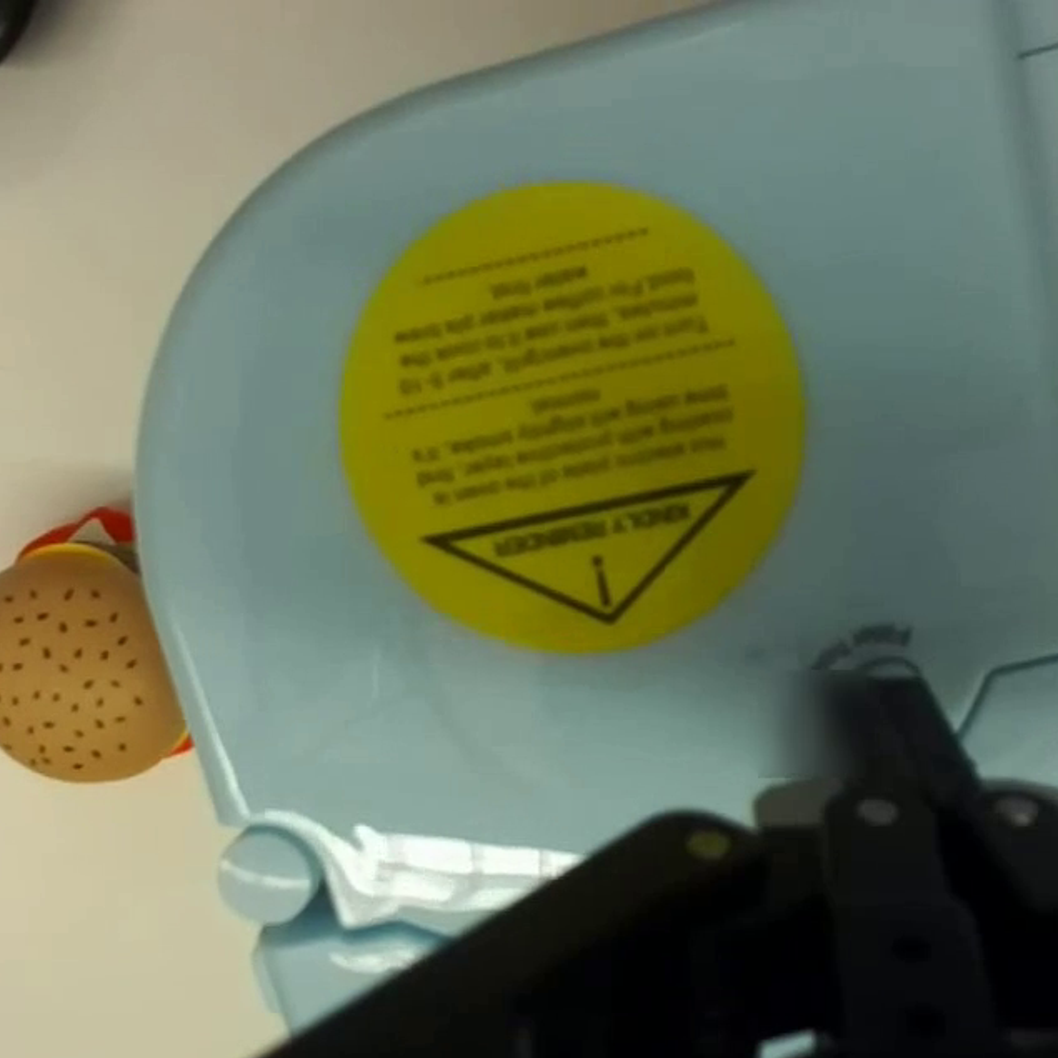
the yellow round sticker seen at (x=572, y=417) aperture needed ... 6 cm
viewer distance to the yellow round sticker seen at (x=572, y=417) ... 17 cm
